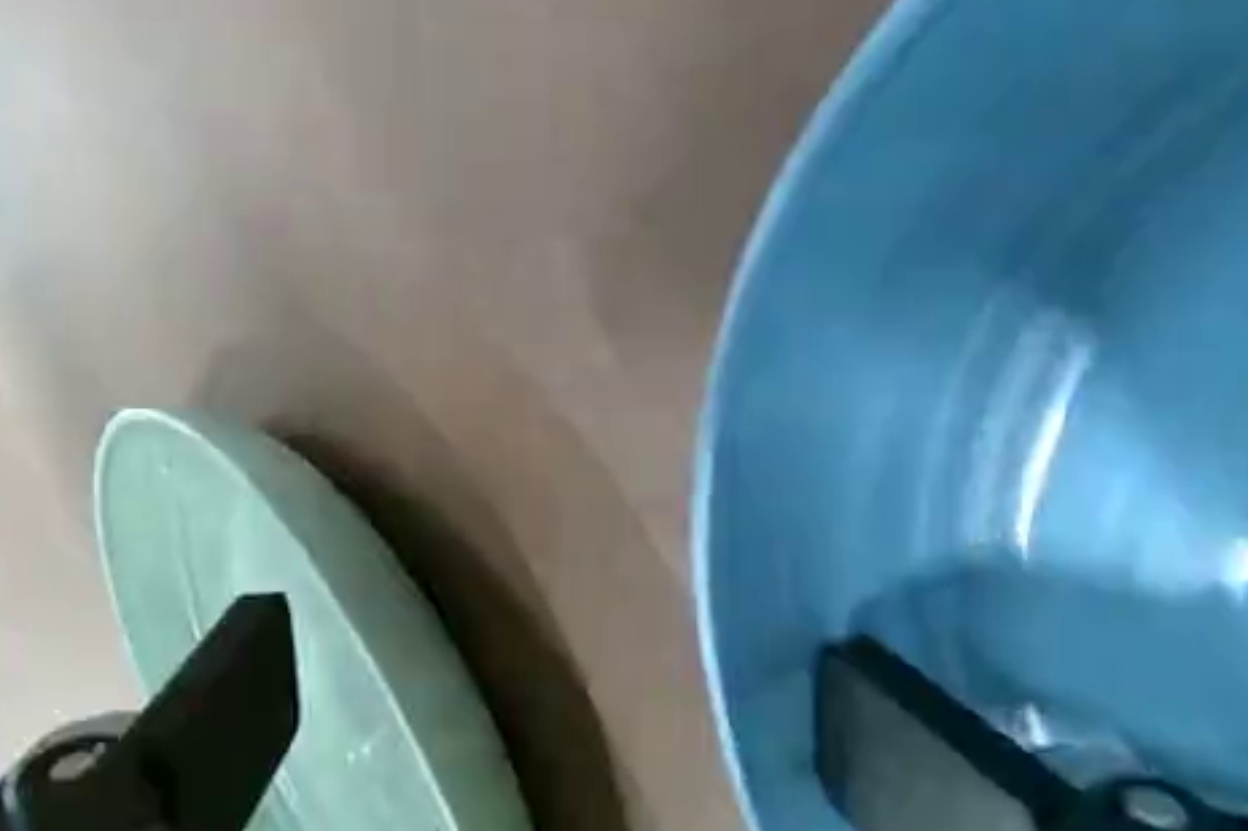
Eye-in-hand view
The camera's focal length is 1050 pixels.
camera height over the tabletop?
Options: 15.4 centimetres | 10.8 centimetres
10.8 centimetres
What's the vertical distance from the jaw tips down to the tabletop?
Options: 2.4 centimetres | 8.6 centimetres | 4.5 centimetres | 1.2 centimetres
2.4 centimetres
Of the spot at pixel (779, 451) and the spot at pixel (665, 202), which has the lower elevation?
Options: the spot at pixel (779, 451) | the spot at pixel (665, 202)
the spot at pixel (665, 202)
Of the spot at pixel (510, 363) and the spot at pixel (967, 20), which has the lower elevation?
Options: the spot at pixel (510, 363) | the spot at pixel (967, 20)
the spot at pixel (510, 363)
